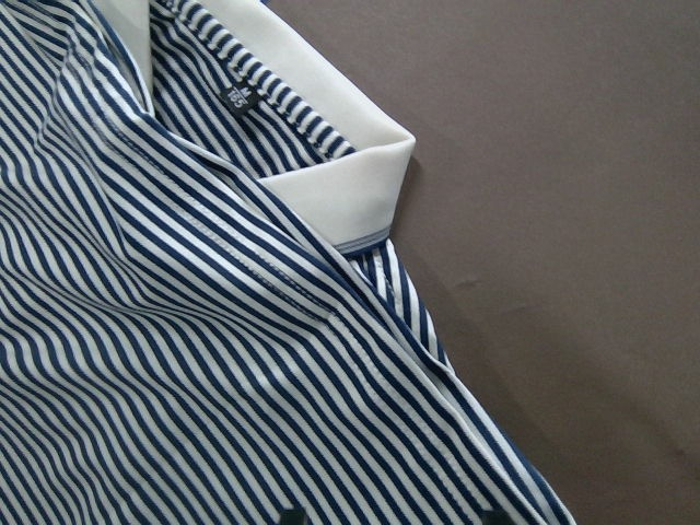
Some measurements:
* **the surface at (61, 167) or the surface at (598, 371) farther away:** surface at (61, 167)
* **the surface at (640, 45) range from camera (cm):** 19.4
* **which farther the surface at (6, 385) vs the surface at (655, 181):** surface at (6, 385)
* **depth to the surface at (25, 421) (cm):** 22.7
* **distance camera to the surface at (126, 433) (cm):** 21.4
